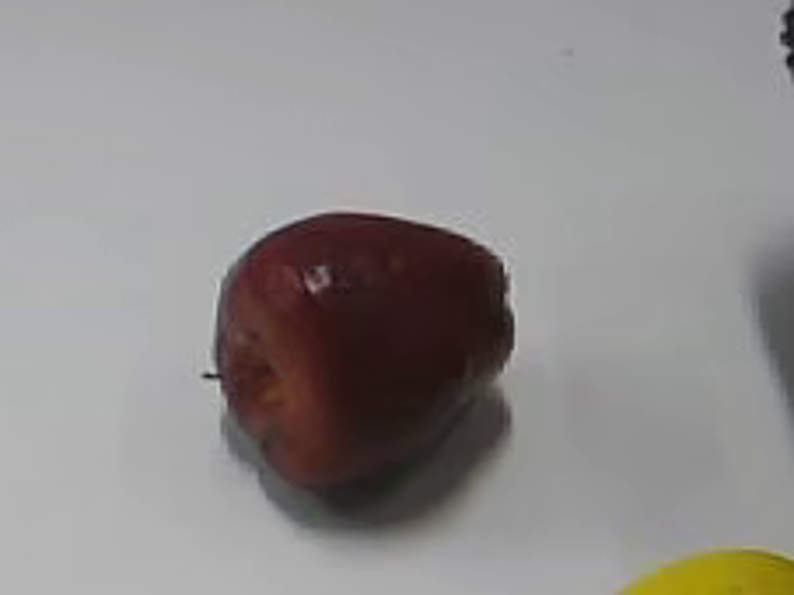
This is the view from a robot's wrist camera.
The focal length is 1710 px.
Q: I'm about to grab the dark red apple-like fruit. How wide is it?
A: Maybe 8.2cm.
